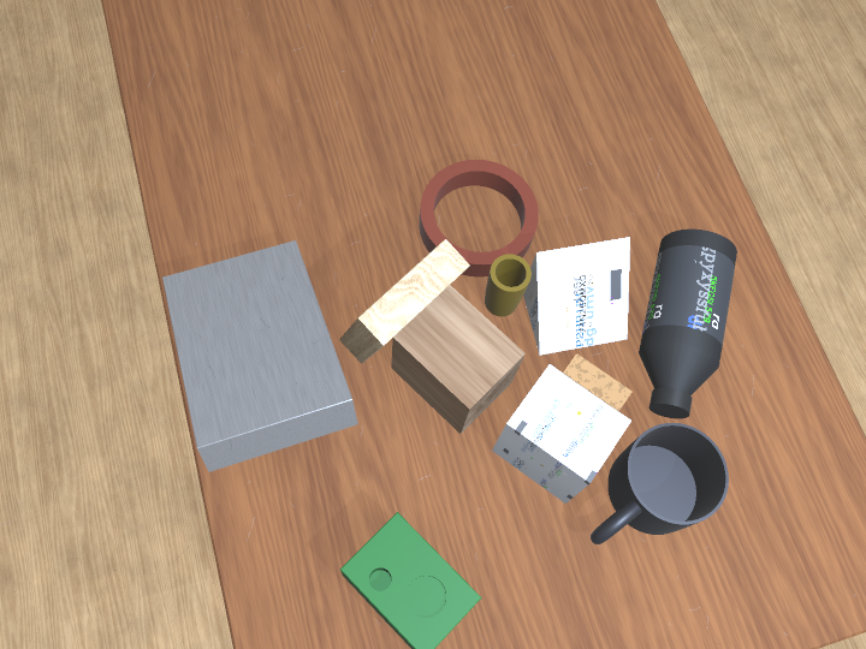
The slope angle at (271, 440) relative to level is 71 degrees.
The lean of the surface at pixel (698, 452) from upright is 1 degree.
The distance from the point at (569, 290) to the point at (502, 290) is 57 millimetres.
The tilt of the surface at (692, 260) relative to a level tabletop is 20 degrees.
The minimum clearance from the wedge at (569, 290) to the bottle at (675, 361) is 14 millimetres.
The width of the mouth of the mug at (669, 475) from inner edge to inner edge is 68 millimetres.
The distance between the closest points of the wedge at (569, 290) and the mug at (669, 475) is 86 millimetres.
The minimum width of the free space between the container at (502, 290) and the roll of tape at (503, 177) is 9 millimetres.
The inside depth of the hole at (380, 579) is 15 millimetres.
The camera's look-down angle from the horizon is 68 degrees.
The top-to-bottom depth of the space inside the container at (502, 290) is 54 millimetres.
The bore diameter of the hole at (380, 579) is 15 millimetres.
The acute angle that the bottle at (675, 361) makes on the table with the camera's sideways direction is 75 degrees.
